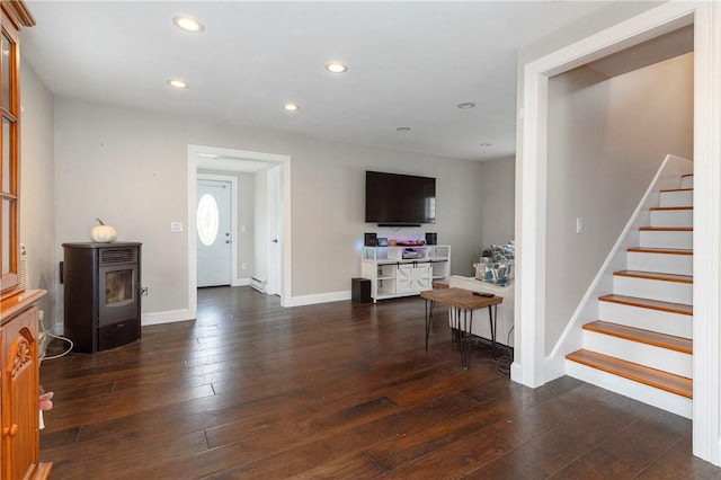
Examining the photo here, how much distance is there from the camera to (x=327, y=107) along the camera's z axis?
4043 mm

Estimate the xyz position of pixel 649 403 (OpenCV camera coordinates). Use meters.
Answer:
(1.87, 1.06, 2.35)

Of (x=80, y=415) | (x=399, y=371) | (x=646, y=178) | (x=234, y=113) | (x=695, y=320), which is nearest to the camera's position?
(x=695, y=320)

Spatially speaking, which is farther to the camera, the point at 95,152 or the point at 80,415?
the point at 95,152

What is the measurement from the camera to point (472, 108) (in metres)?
4.13

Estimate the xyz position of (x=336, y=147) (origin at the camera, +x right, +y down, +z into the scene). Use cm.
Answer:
(-37, -142, 556)

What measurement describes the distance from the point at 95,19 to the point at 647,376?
4.30 metres

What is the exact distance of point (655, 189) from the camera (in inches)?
144

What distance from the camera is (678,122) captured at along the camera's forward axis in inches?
158

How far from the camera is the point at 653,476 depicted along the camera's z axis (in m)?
1.69

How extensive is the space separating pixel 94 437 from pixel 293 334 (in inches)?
81.0

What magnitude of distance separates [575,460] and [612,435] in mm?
392

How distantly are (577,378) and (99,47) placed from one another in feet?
14.3

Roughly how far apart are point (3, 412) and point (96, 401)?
1361mm

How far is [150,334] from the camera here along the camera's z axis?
386cm

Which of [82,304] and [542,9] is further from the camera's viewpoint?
[82,304]

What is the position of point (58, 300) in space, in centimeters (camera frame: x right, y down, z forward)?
(-308, 61, 370)

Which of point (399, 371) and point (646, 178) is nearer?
point (399, 371)

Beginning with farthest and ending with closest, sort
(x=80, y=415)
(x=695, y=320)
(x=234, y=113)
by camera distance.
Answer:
(x=234, y=113) > (x=80, y=415) > (x=695, y=320)

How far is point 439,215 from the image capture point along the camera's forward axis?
679 cm

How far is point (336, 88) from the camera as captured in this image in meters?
3.50

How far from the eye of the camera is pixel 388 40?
2.59 m

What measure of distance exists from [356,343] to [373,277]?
201cm
